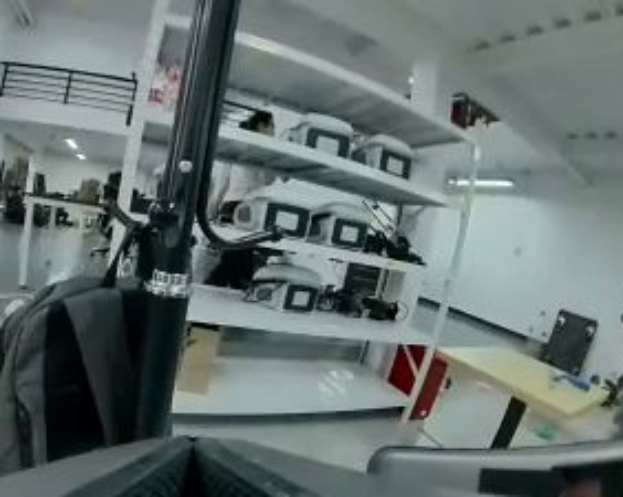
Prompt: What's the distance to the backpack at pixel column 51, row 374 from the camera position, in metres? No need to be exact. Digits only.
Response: 0.25

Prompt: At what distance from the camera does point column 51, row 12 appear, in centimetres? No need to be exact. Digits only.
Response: 497

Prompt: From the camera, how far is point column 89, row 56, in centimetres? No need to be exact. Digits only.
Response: 555

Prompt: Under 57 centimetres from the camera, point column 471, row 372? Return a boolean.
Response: false

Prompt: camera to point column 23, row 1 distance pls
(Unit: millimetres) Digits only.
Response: 3989

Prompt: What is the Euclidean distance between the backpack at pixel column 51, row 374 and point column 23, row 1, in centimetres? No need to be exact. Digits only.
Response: 789

